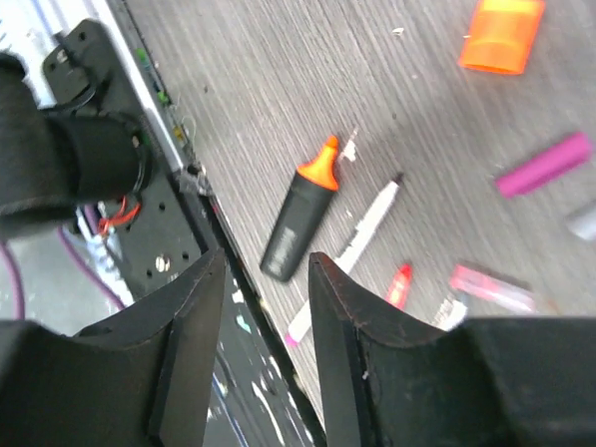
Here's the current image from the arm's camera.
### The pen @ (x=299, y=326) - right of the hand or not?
Yes

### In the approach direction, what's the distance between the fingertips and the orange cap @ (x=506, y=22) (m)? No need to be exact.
Around 0.10 meters

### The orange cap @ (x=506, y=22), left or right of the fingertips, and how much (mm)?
111 millimeters right

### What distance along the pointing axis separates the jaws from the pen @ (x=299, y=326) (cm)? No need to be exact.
Around 3 centimeters

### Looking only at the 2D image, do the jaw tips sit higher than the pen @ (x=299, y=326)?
Yes

